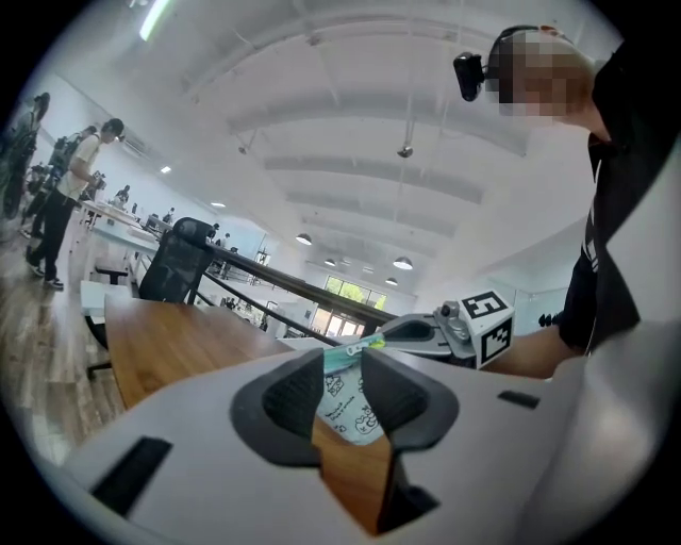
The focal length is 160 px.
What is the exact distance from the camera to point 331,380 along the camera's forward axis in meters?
0.183

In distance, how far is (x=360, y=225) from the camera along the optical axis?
197.93 inches

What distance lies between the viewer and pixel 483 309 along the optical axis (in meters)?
0.170

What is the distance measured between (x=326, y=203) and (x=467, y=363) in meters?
5.029

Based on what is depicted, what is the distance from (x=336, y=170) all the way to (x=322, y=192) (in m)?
1.149

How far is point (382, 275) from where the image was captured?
5.982 meters

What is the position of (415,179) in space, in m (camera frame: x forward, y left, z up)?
(2.875, -1.559, 1.881)

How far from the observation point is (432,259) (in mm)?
5166

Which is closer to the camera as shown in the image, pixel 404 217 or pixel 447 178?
pixel 447 178

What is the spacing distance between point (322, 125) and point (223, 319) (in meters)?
3.316

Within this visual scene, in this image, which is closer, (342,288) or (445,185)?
(445,185)

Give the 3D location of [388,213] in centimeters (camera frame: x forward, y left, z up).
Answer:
(423.7, -136.5, 158.9)

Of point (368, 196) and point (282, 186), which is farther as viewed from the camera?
point (282, 186)

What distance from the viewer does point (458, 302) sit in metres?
0.207

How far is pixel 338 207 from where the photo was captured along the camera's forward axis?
459.0 centimetres

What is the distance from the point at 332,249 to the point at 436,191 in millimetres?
4265

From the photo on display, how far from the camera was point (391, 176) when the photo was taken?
9.866ft

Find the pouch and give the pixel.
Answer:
[348,402]
